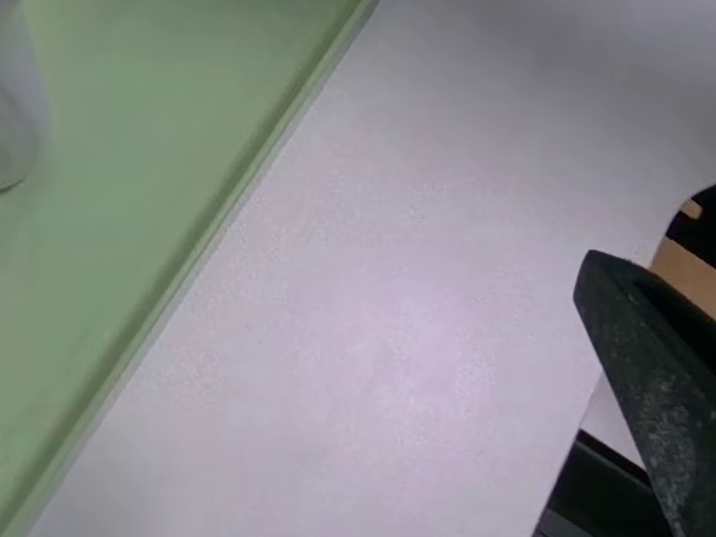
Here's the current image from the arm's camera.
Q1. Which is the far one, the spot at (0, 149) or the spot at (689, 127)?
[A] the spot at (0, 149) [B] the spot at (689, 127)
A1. [B]

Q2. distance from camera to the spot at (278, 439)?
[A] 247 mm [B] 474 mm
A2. [A]

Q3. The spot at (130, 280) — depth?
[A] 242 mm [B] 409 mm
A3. [A]

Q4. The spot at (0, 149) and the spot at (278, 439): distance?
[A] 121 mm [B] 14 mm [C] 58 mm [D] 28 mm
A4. [A]

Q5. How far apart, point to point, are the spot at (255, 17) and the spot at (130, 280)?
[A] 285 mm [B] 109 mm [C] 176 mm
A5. [B]

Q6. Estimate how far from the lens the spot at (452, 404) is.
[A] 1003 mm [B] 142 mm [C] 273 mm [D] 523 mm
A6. [C]

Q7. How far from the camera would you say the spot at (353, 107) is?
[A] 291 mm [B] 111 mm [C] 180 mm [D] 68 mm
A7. [A]

